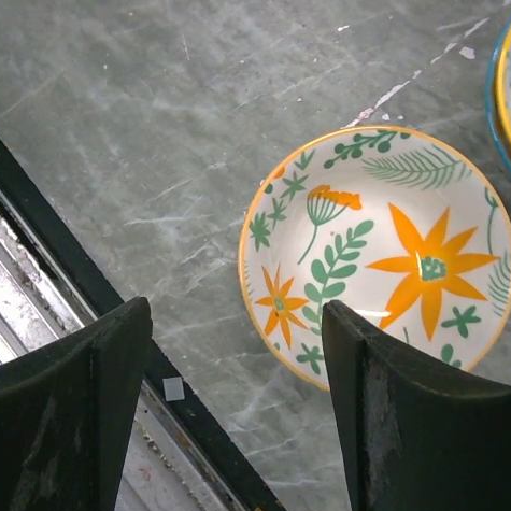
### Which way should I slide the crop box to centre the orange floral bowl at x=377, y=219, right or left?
right

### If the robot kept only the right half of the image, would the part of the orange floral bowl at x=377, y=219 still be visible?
yes

